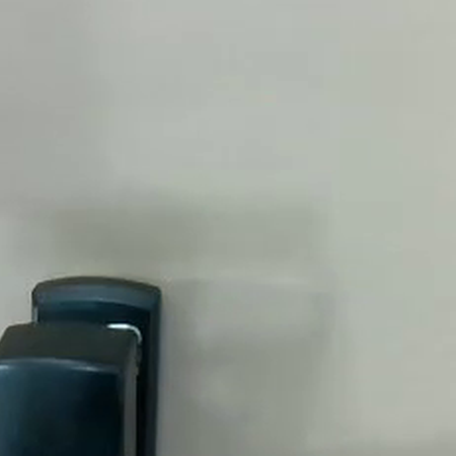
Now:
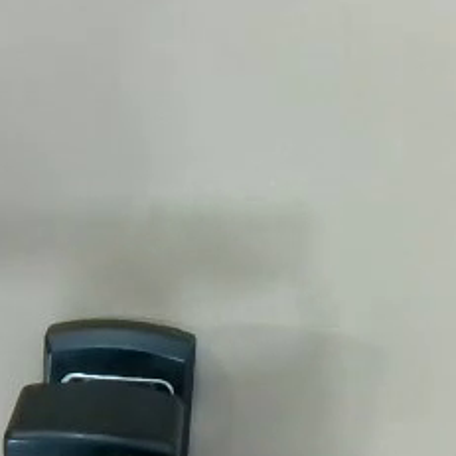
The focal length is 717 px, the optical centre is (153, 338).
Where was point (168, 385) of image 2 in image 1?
[136, 330]
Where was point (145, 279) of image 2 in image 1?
[121, 242]
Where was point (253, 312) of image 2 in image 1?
[216, 270]
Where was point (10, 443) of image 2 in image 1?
out of view
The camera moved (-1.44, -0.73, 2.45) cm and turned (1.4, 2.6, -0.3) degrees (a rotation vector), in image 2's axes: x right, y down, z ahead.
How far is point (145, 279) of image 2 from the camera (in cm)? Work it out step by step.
Match in image 1: (121, 242)
Lens distortion: small
Without the rotation = (121, 242) rotated by (-1.4, -2.6, 0.3) degrees = (89, 259)
Parallax in x = 89 - 145 = -56 px
Pixels from centre = 89 - 153 = -64 px
Depth = (focal length × move right - pixels from centre × move ahead) / parallax = (717 × (-1.44) - (-64) × 2.45) / (-56) = (-1032.48 - (-156.8)) / (-56) = -875.68 / (-56) = 15.6 cm
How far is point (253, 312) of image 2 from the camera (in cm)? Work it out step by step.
Match in image 1: (216, 270)
Lens distortion: small
Without the rotation = (216, 270) rotated by (-1.4, -2.6, 0.3) degrees = (184, 288)
Parallax in x = 184 - 253 = -69 px
Pixels from centre = 184 - 153 = 31 px
Depth = (focal length × move right - pixels from centre × move ahead) / parallax = (717 × (-1.44) - 31 × 2.45) / (-69) = (-1032.48 - 75.95) / (-69) = -1108.43 / (-69) = 16.1 cm
